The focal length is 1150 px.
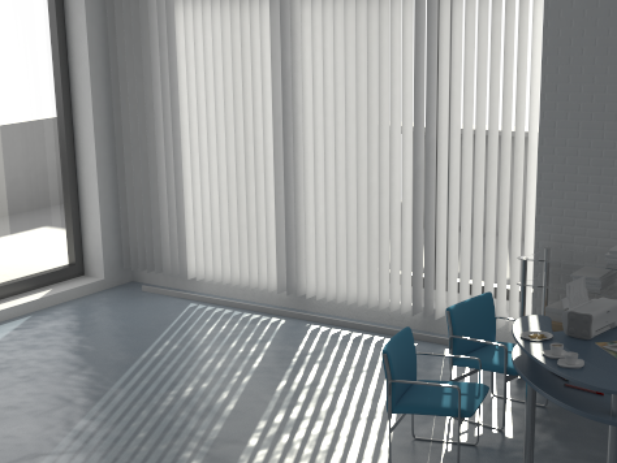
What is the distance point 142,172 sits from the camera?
10.4 meters

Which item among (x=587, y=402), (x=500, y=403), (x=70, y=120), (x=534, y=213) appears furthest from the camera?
(x=70, y=120)

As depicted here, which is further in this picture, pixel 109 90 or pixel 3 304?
pixel 109 90

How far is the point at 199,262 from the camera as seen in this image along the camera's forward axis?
1029 centimetres

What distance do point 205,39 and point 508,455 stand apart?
4.65m

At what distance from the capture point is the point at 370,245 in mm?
9175

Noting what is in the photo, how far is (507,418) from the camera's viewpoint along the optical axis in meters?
7.31

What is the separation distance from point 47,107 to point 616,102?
5032 millimetres

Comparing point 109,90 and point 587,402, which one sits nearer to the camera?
point 587,402

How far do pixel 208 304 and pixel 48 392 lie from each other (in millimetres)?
2420

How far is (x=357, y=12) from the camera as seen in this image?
8.86 meters

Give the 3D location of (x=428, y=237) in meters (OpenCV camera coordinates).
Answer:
(0.90, 0.05, 8.89)

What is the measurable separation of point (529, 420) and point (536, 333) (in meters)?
0.61

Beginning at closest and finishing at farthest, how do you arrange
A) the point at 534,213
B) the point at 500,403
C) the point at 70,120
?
the point at 500,403 < the point at 534,213 < the point at 70,120

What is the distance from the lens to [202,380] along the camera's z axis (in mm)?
8100

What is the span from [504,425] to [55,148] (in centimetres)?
524

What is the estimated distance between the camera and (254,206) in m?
9.87

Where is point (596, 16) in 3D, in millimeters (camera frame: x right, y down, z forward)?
(1837, -1369, 7787)

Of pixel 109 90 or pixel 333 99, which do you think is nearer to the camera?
pixel 333 99

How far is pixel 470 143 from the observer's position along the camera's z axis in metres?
8.62

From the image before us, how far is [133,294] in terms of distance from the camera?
10496mm

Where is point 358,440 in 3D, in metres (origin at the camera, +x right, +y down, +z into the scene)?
(0.30, 1.27, 6.97)

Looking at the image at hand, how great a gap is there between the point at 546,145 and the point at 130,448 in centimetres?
351
